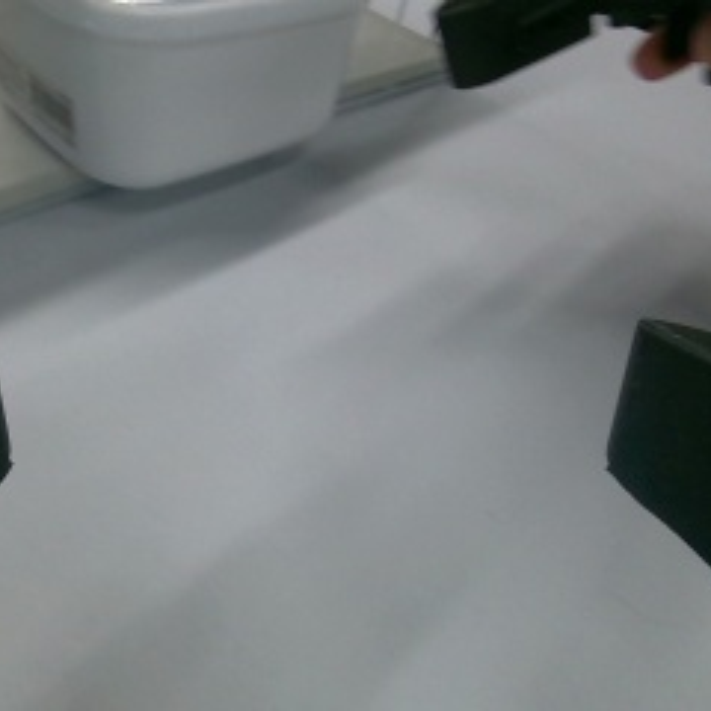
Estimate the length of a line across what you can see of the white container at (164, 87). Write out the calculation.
Real size ~ 12.7 cm
Edge pixels: (1, 93), (336, 93)
Size in the image = 336 - 1 = 335 px
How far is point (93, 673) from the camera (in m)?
0.134
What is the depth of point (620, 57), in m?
0.431
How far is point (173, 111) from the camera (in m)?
0.206
